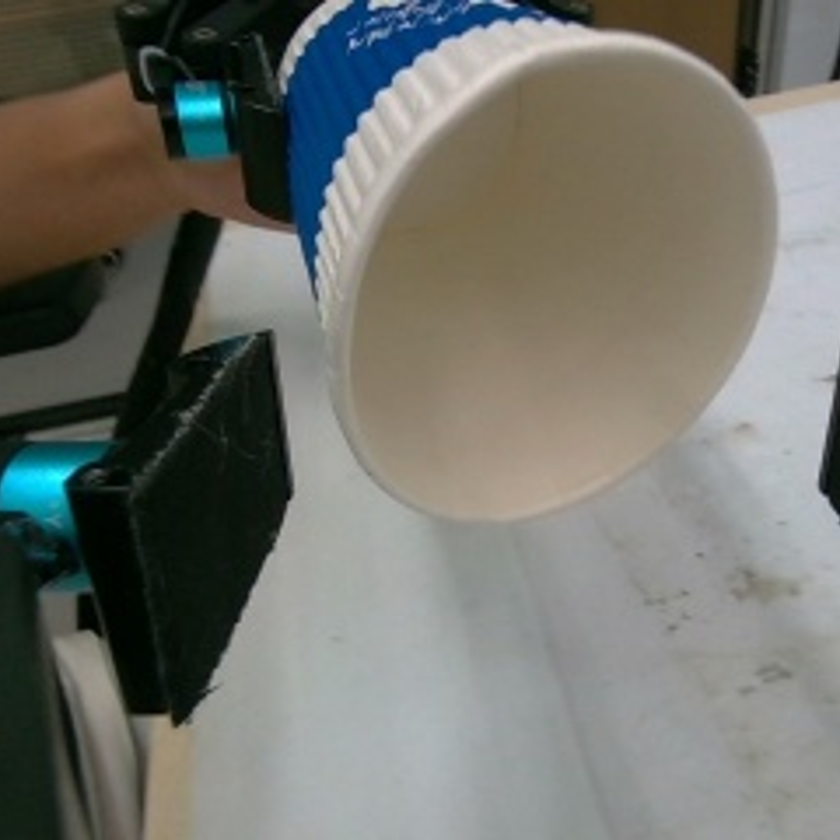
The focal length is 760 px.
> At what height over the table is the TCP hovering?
The tool tip's height over the table is 0.118 m.
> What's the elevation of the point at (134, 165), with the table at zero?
The point at (134, 165) is 0.100 m above the table.
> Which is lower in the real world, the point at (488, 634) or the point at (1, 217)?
Of the point at (488, 634) and the point at (1, 217), the point at (488, 634) is lower.
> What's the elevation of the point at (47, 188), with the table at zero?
Relative to the table, the height of the point at (47, 188) is 0.093 m.
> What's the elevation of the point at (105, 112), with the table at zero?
The point at (105, 112) is 0.120 m above the table.
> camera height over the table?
The lens's height over the table is 0.195 m.
